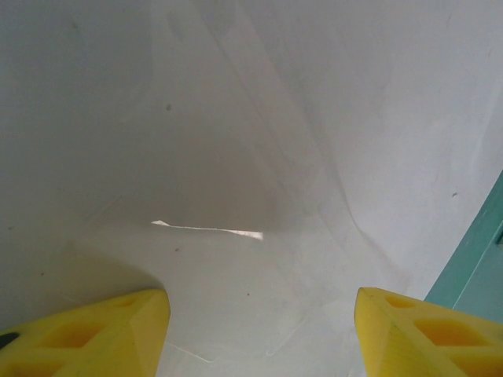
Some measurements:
Would the left arm have the shorter reach to the folder seen at (475, 271), if arms stood at the photo's left and right edges?
a. no b. yes
a.

Which side border of the image, left or right, has less space between it and the folder seen at (475, 271)?
a. right b. left
a.

